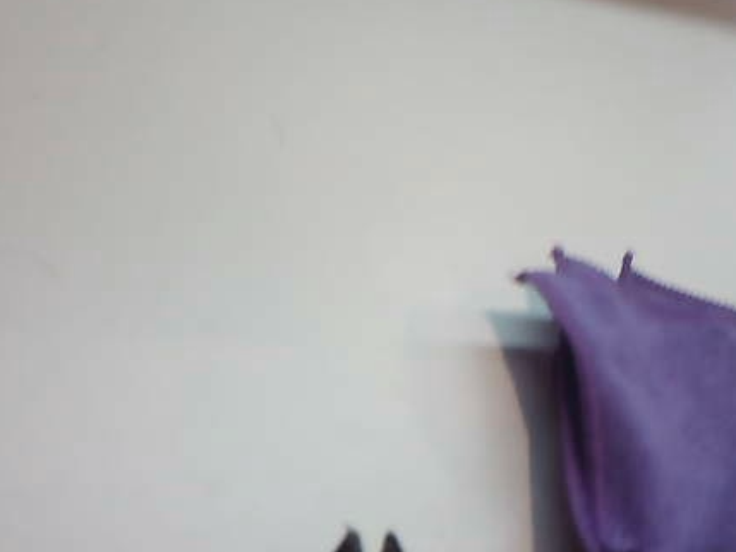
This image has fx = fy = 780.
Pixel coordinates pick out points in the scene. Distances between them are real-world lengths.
Please compute the straight-line distance between the spot at pixel <546, 427> and the spot at pixel <690, 131>. Around 27.0 cm
Camera distance of the spot at pixel <546, 427>? Around 26.6 cm
How much farther off is the spot at pixel <239, 191> than the spot at pixel <158, 522>? Around 10.5 cm
